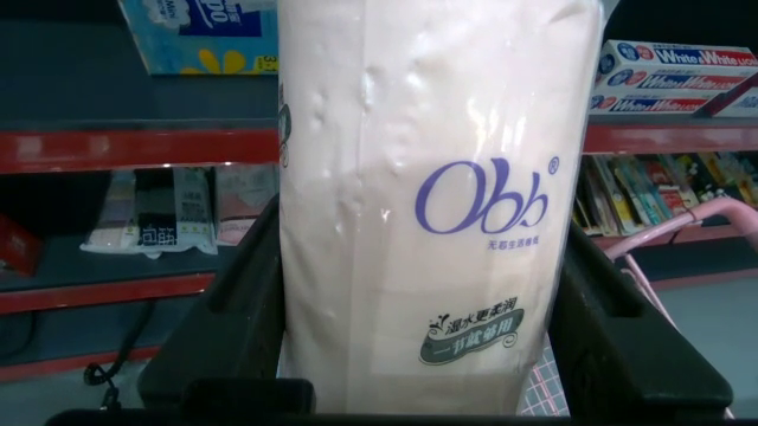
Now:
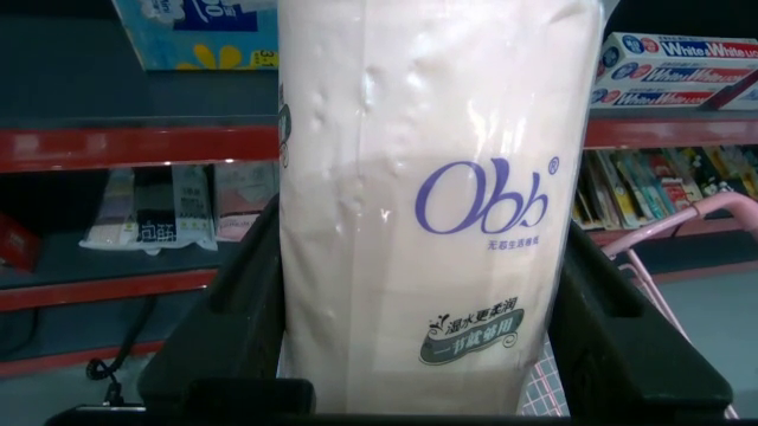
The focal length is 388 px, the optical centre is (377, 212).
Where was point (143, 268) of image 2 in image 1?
[144, 271]
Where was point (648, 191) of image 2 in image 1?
[645, 197]
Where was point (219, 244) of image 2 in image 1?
[220, 248]
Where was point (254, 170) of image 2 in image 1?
[254, 175]
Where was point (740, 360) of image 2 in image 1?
[740, 368]
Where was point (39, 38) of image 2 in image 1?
[47, 42]
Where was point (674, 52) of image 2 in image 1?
[668, 60]
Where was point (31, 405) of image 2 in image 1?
[27, 410]
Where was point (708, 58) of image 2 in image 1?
[702, 66]
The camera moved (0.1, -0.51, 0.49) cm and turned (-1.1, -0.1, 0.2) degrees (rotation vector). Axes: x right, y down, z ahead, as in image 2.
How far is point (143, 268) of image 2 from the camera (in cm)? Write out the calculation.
Same point in image 1: (144, 271)
Lens distortion: small
With the camera's turn undone = (144, 271) rotated by (1.1, 0.1, -0.2) degrees = (146, 264)
Disparity in y = 264 - 268 = -4 px, too small to triangulate
Depth ≈ 68.8 cm
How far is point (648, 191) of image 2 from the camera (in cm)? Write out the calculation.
Same point in image 1: (645, 197)
Lens distortion: small
With the camera's turn undone = (645, 197) rotated by (1.1, 0.1, -0.2) degrees = (646, 189)
Disparity in x = 646 - 648 = -2 px, too small to triangulate
Depth ≈ 98.5 cm
